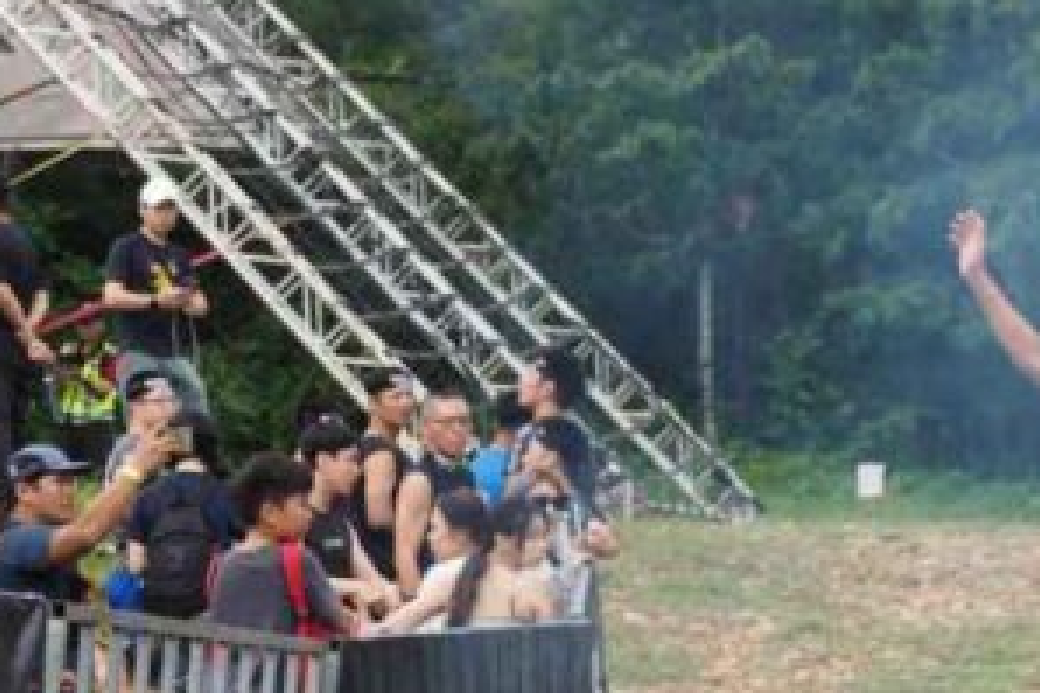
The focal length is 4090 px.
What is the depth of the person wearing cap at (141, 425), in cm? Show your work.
Edges: (104, 473), (183, 403)
True size ≈ 36.5 cm
Size in the image = √((183 - 104)² + (473 - 403)²) = 106 px
Distance from the camera = focal length · true size / size in the image = 4090 · 36.5 / 106 = 1408.3 cm
